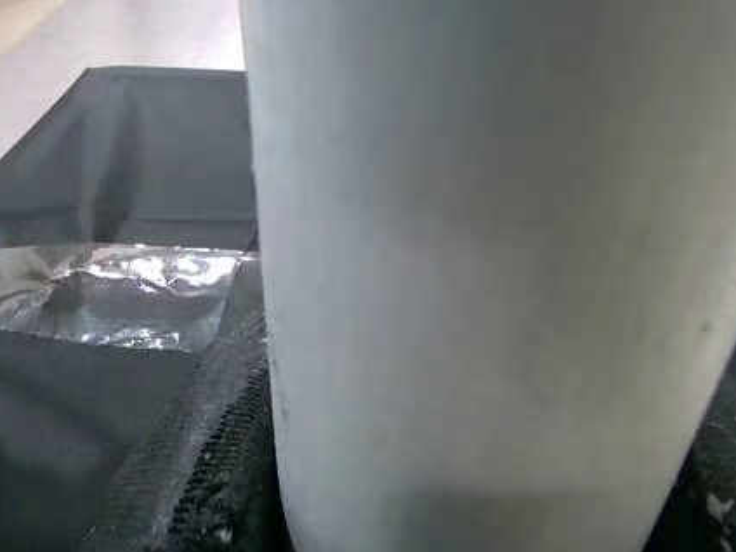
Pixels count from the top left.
<question>Can you tell me whether the spot at (146, 448) or the spot at (125, 262) is closer to the camera? Answer in a sentence.</question>
<answer>Between the spot at (146, 448) and the spot at (125, 262), the one closer to the camera is the spot at (146, 448).</answer>
<question>Determine whether the spot at (110, 382) or the spot at (252, 374) is closer to the camera. Answer in a sentence.</question>
<answer>Comparing the spot at (110, 382) with the spot at (252, 374), the nearer to the camera is the spot at (252, 374).</answer>
<question>Is the spot at (250, 507) less than 100 mm out from the lens? (Y/N)</question>
<answer>Y.</answer>
